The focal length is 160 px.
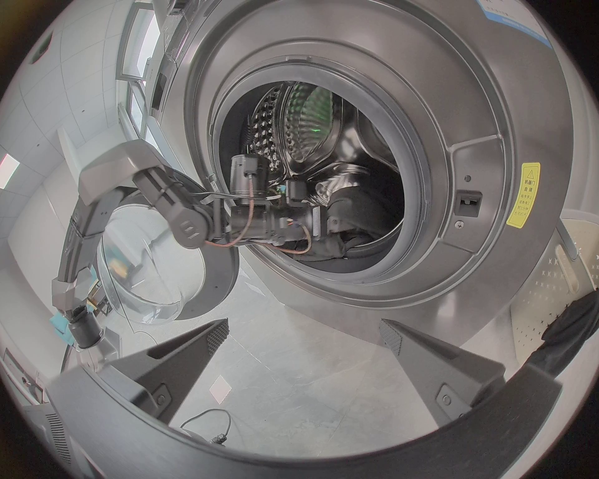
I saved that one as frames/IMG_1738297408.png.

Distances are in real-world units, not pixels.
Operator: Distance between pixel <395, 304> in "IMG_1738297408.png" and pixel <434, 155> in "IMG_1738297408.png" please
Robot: 22.1 centimeters
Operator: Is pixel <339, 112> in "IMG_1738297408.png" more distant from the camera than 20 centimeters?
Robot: Yep
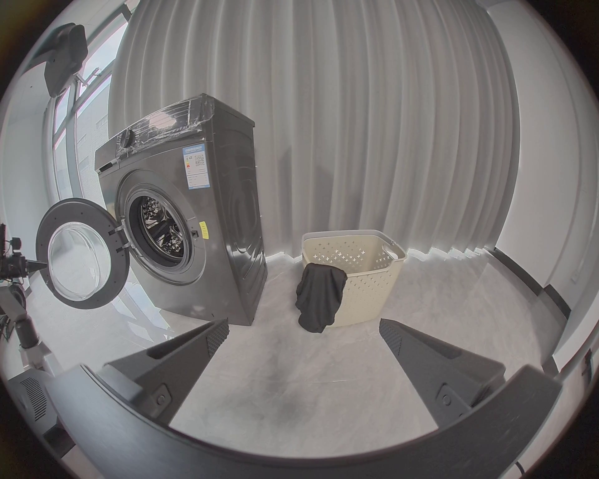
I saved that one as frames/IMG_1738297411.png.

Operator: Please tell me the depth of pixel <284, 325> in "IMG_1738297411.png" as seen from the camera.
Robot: 67.4 centimeters
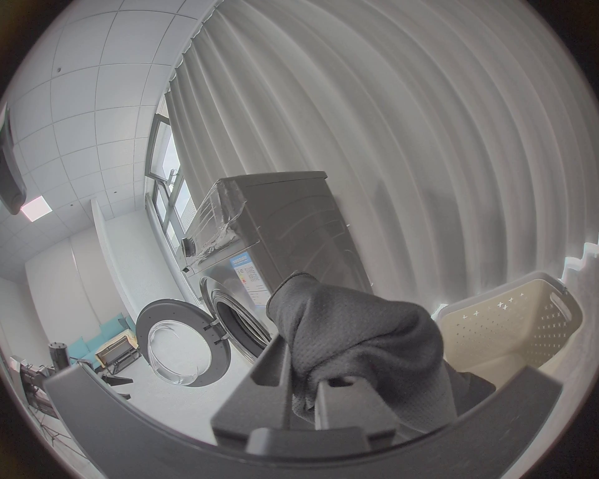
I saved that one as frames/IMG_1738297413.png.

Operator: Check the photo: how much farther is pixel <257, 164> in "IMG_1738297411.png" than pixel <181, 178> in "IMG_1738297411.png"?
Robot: 46.9 centimeters
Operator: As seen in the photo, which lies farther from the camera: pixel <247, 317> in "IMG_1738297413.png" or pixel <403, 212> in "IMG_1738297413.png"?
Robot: Pixel <403, 212> in "IMG_1738297413.png"
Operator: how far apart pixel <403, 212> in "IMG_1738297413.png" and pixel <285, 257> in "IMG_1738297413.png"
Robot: 53.1 centimeters
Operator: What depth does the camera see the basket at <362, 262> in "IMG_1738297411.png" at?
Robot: 78.7 centimeters
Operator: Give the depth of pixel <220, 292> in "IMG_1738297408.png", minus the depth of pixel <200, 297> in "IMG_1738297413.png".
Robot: -16.8 centimeters
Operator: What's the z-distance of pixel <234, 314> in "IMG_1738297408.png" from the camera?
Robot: 69.2 centimeters
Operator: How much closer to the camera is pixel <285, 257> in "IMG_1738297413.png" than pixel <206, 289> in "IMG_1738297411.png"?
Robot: 24.8 centimeters
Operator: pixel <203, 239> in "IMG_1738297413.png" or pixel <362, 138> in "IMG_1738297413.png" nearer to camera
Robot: Pixel <203, 239> in "IMG_1738297413.png"
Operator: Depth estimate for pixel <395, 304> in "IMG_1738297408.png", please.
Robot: 22.4 centimeters
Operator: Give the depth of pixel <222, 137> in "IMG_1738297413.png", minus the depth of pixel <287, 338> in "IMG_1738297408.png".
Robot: 39.9 centimeters
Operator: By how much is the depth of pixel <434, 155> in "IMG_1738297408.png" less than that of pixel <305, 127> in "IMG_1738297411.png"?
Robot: 68.3 centimeters
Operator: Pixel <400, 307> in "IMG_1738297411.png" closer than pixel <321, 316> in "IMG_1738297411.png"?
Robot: Nope
